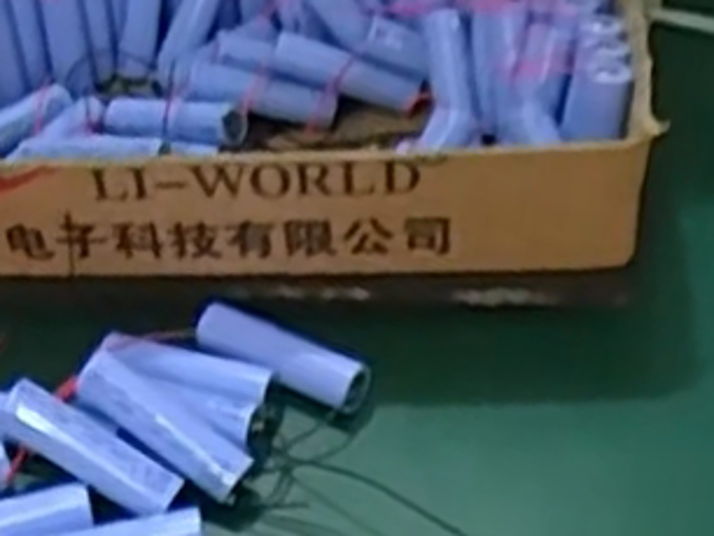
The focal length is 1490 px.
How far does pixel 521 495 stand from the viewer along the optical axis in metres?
0.503

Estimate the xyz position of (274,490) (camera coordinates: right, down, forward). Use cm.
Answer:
(-2.8, 7.4, 50.0)

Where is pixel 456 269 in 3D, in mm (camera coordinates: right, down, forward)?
(36, 0, 546)

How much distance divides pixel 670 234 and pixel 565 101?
2.66 inches

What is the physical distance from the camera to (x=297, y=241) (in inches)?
21.23

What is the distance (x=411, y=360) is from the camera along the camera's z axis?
1.786 ft

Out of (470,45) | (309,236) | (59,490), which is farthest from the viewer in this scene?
(470,45)

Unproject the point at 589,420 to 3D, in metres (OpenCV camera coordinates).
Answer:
(0.079, 0.052, 0.526)

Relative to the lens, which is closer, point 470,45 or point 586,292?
point 586,292

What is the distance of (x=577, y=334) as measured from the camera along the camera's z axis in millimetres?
551

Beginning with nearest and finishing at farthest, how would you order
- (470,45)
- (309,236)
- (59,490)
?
(59,490) → (309,236) → (470,45)

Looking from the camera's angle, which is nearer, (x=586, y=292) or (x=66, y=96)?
(x=586, y=292)

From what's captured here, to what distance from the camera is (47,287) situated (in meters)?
0.558

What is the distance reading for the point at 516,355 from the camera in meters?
0.548

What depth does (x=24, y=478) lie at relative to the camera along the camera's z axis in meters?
0.509

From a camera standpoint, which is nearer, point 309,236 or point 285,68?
point 309,236

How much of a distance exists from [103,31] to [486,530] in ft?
0.968

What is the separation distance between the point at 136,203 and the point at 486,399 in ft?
0.465

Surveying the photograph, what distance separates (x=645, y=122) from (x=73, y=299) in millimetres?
219

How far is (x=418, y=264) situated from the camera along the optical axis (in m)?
0.545

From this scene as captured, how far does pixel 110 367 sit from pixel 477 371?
0.132 meters

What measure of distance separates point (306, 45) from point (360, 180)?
137 millimetres

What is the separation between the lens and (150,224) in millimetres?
534
